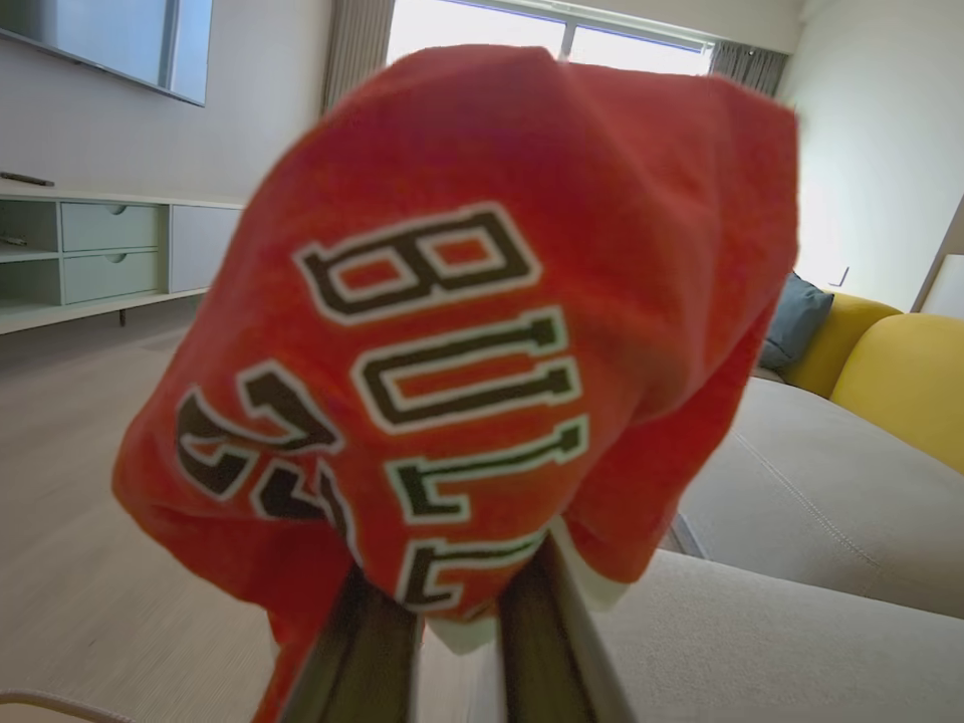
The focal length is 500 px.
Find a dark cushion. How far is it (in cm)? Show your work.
Position in the image: (802, 309)
Opposite edges: (780, 369), (812, 285)
Size in the image = sqrt((812 - 780)^2 + (369 - 285)^2) = 90 px
Physical size: about 28.4 cm
Depth = focal length * physical size / size in the image = 500 * 28.4 / 90 = 157.8 cm
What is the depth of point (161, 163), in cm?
205.4
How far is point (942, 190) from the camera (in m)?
1.615
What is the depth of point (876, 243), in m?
1.853
